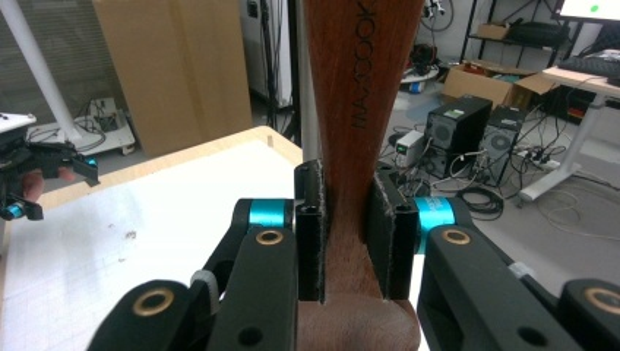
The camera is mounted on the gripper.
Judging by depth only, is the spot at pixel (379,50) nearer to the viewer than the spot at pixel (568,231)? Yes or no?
Yes.
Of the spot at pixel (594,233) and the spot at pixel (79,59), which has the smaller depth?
The spot at pixel (594,233).
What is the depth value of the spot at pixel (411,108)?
Around 267 cm.
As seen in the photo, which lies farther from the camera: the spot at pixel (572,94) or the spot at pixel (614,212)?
The spot at pixel (572,94).
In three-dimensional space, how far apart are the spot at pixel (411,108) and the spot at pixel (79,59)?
Around 257 cm.
